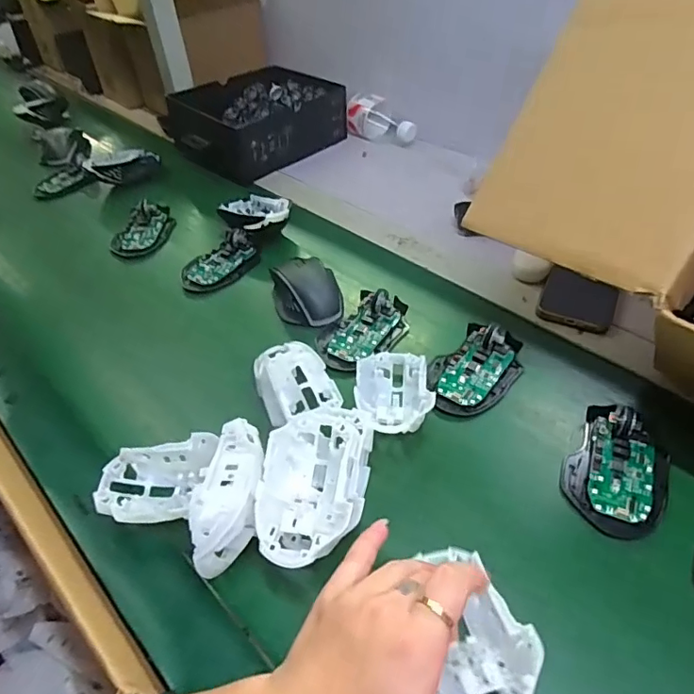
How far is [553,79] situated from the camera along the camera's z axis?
43.4 centimetres

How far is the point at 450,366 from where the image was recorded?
19.92 inches

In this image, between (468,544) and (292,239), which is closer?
(468,544)

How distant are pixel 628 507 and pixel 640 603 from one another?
0.07 meters

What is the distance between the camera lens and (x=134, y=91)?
101.3cm

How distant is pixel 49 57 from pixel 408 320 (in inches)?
46.65

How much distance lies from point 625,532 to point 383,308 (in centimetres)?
30.1

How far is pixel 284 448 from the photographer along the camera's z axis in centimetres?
40.3

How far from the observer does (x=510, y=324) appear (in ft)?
1.84

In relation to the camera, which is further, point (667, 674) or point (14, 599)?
point (14, 599)

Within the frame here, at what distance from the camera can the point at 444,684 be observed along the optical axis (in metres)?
0.30

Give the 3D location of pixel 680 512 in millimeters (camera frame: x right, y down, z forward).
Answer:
(248, 123, 392)

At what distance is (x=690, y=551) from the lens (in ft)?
1.22

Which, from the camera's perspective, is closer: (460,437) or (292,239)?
(460,437)

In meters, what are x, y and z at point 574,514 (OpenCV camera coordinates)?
(0.174, 0.128, 0.402)

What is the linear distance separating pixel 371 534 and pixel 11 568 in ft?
1.36

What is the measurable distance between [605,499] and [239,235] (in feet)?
1.64

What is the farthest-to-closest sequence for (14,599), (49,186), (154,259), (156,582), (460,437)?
(49,186)
(154,259)
(14,599)
(460,437)
(156,582)

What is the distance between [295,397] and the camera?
0.47 meters

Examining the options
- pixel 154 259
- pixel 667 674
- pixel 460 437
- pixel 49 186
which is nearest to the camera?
pixel 667 674

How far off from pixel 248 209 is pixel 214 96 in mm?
292

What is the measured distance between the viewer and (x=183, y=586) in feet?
1.27

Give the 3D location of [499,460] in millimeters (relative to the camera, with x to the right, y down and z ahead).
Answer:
(129, 96, 445)
